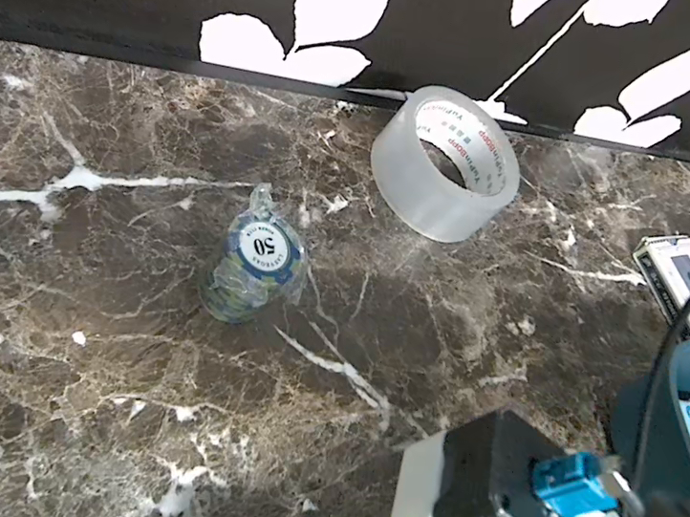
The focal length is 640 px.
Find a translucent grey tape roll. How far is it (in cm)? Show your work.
Location: (438, 205)
Edges: (394, 116), (493, 215)
Apparent size = √((493 − 394)² + (215 − 116)²) = 140 px
True size ≈ 9.2 cm
Depth = focal length × true size / apparent size = 640 × 9.2 / 140 = 42.1 cm
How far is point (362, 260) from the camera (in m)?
0.417
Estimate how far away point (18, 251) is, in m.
0.317
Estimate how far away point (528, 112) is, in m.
0.623
